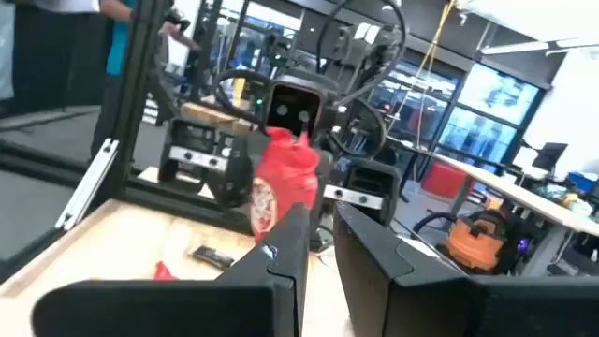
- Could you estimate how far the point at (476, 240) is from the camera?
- 2690 mm, roughly.
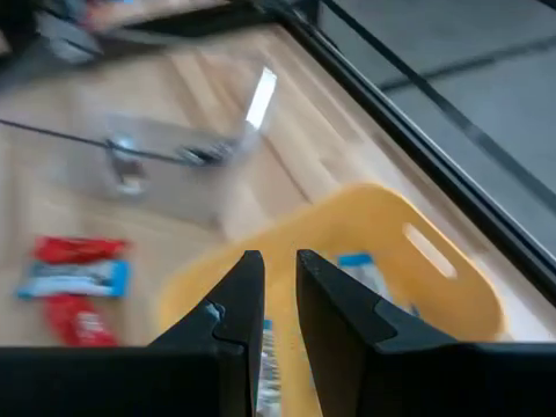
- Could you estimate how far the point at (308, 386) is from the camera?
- 285 mm, roughly.
